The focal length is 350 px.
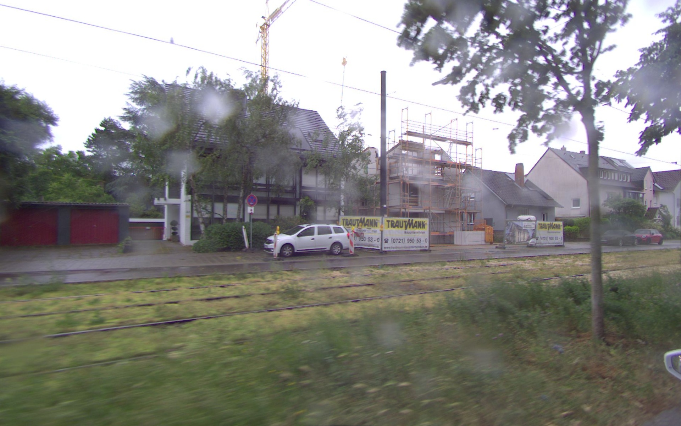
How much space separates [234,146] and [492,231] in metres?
26.9

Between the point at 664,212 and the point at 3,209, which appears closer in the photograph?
the point at 3,209

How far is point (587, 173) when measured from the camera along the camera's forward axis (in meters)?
45.8

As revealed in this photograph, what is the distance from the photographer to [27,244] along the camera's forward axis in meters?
19.8

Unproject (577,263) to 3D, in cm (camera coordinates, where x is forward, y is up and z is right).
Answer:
(1349, -177, 905)

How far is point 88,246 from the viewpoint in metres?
19.6

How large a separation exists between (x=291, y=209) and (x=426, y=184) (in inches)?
532

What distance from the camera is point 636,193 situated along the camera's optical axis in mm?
50525

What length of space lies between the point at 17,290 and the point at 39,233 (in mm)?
16636

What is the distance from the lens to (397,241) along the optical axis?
19.5 m

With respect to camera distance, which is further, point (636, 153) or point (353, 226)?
point (353, 226)

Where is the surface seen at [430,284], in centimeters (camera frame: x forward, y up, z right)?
(869, -164, 217)

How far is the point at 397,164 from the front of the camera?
93.8ft

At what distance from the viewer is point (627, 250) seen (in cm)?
2051

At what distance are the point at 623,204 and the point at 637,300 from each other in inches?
1945

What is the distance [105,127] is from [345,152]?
4372cm

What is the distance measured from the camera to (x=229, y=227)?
18492 mm

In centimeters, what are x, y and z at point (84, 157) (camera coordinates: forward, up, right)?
(4937, 784, -3648)

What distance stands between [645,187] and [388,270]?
193 feet

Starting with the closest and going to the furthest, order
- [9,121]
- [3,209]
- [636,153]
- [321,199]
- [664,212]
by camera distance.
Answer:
1. [636,153]
2. [9,121]
3. [3,209]
4. [321,199]
5. [664,212]

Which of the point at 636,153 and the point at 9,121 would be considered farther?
the point at 9,121

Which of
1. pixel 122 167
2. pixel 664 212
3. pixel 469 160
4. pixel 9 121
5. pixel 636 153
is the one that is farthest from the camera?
pixel 664 212

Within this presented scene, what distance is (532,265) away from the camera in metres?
12.6
